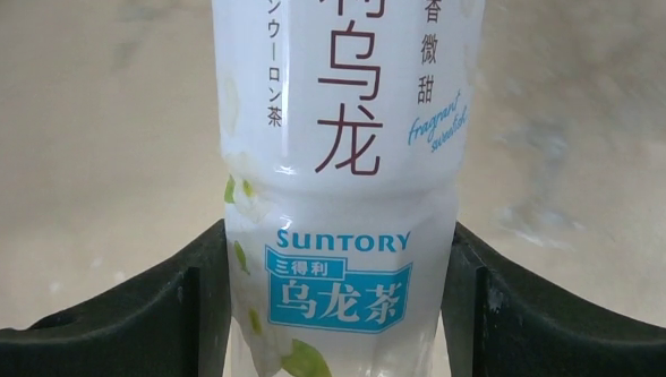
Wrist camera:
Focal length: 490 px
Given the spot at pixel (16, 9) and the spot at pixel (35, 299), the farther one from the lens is the spot at pixel (35, 299).
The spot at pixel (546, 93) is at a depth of 203 mm.
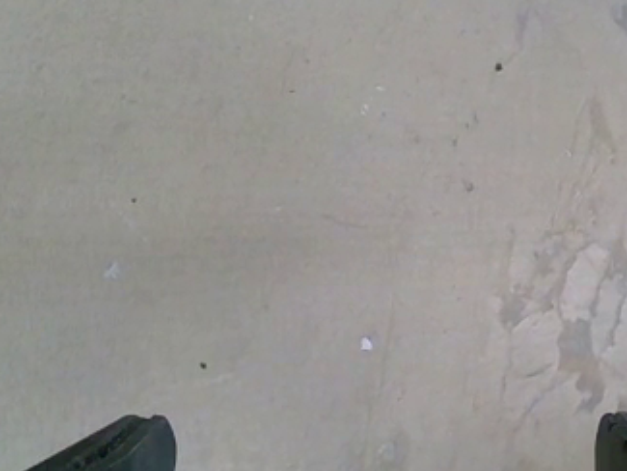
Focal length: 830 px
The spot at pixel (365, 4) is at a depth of 329 mm.
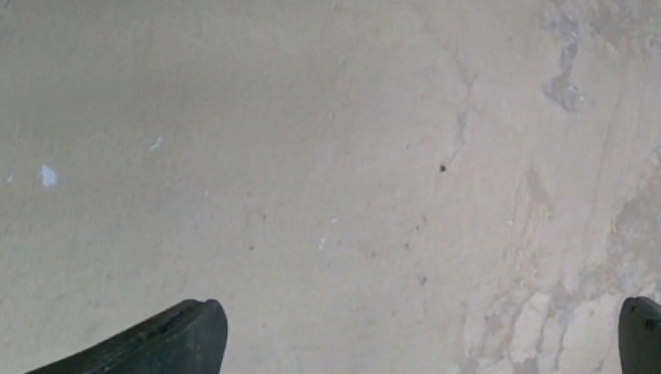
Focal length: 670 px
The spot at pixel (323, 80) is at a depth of 297 mm.
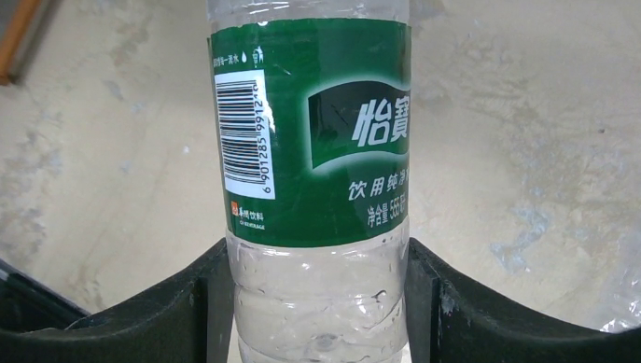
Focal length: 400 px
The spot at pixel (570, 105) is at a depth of 336 mm.
